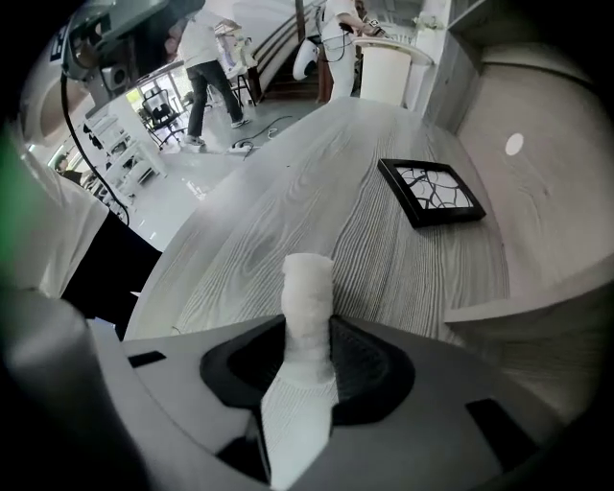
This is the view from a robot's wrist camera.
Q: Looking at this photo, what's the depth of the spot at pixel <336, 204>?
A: 163 millimeters
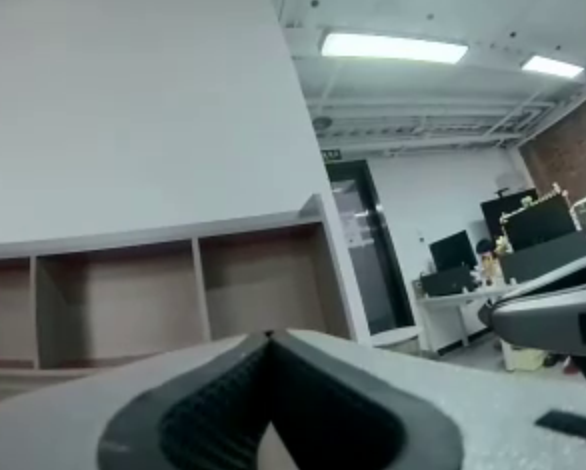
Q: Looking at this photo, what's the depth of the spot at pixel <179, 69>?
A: 778 millimeters
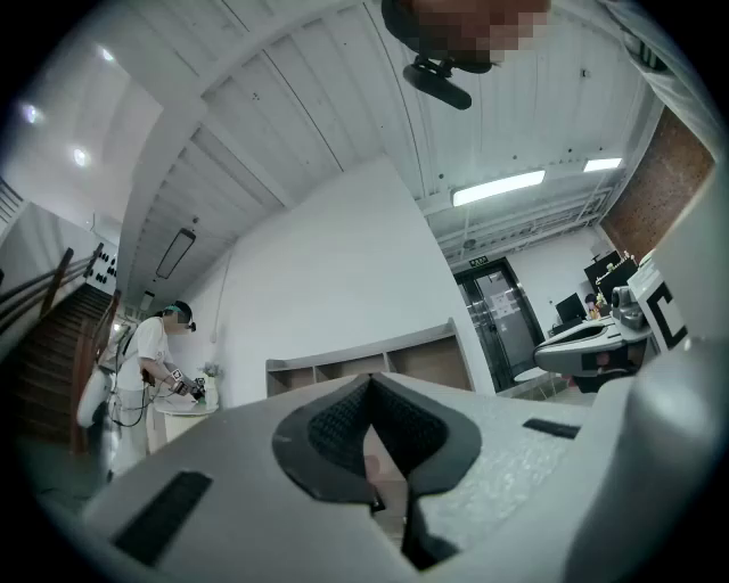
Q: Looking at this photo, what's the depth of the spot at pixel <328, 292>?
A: 974 millimeters
